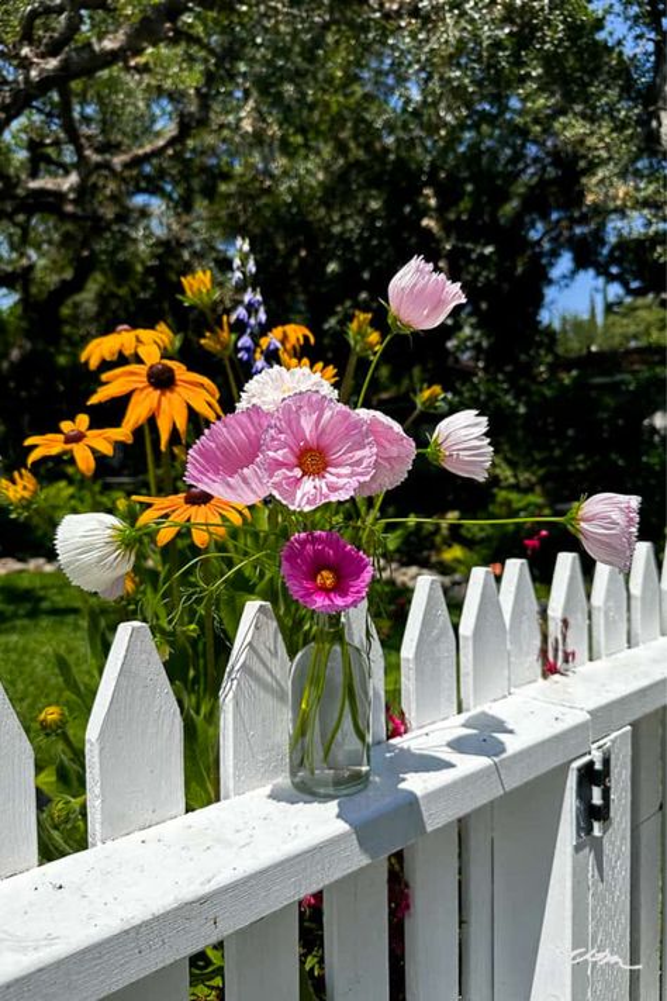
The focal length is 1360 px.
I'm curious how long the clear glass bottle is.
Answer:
That's around 132 mm.
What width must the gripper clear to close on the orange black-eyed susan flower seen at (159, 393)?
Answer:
Maybe 106 mm.
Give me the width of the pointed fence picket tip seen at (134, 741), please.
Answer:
Probably around 66 mm.
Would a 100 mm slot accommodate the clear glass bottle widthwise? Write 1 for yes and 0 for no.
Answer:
1
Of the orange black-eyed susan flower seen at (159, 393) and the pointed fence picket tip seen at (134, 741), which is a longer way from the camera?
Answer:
I think the orange black-eyed susan flower.
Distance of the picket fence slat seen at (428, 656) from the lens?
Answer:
The camera is 1134 mm from the picket fence slat seen at (428, 656).
